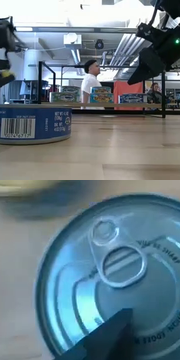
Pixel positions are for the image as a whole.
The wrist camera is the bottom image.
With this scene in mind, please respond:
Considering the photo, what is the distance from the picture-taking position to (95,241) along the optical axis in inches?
4.47

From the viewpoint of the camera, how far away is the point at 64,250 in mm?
118

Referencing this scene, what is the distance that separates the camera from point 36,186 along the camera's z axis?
156 mm

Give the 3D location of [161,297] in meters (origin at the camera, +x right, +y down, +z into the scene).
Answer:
(0.029, 0.011, 0.105)

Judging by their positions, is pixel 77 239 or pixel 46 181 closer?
pixel 77 239

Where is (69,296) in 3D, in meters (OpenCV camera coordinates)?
(-0.008, 0.011, 0.114)

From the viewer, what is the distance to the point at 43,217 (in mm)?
160

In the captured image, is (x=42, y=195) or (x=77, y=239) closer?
(x=77, y=239)

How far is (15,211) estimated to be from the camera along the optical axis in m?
0.166

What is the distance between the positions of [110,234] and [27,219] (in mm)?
67

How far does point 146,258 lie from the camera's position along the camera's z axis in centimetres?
10.7

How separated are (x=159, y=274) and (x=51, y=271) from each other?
45mm

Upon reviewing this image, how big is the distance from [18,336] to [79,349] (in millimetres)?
89

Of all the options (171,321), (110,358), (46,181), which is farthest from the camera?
(46,181)

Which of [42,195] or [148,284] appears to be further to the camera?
[42,195]

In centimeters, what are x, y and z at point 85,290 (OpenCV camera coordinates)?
(-0.1, 0.8, 11.3)

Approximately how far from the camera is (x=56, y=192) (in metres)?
0.159

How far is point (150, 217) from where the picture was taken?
0.112 m

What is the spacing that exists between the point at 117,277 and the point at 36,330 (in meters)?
0.061

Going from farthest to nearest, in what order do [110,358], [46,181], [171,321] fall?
1. [46,181]
2. [171,321]
3. [110,358]

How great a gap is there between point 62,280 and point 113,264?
0.022m

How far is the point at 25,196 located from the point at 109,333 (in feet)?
0.362

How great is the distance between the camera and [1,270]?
0.532 ft
